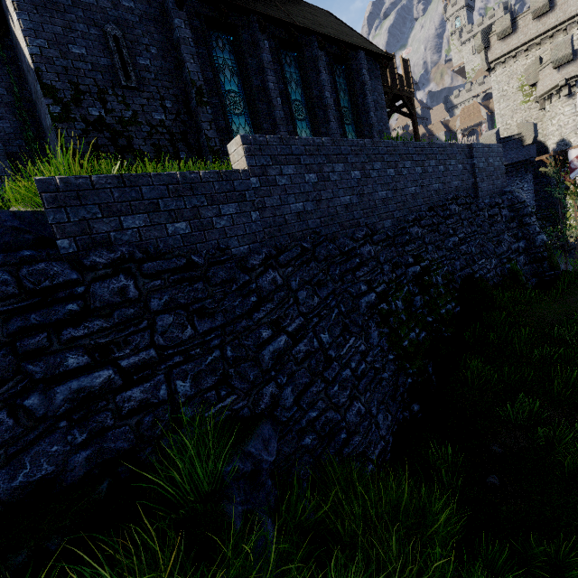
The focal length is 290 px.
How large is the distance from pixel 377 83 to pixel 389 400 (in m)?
16.1

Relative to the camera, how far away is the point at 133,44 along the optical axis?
8.23 m

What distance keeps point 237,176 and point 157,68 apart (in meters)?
6.57

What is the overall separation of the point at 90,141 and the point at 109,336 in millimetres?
6625

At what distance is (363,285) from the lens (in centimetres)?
661

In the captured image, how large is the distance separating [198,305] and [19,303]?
201 cm

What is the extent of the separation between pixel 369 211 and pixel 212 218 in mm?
4201

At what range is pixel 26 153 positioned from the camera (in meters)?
9.06

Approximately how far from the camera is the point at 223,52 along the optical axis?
9938mm

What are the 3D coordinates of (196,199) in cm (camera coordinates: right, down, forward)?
(-147, -143, 460)

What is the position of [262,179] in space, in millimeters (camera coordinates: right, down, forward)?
(-494, -2033, 5355)

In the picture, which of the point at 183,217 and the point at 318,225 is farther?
the point at 318,225

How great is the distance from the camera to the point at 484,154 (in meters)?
11.6

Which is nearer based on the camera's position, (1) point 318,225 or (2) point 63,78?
(1) point 318,225

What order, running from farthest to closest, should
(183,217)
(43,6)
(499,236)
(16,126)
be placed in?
(499,236) → (16,126) → (43,6) → (183,217)

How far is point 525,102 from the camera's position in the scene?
3181cm

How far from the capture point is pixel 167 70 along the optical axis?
8.78 m

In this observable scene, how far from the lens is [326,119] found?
1254cm

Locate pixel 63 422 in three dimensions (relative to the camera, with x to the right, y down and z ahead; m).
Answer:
(-2.52, 1.49, 3.24)

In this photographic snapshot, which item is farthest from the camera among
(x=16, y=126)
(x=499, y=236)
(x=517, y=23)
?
(x=517, y=23)

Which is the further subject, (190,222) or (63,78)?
(63,78)

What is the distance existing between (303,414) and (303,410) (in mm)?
68

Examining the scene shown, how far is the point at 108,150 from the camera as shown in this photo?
7.82 meters
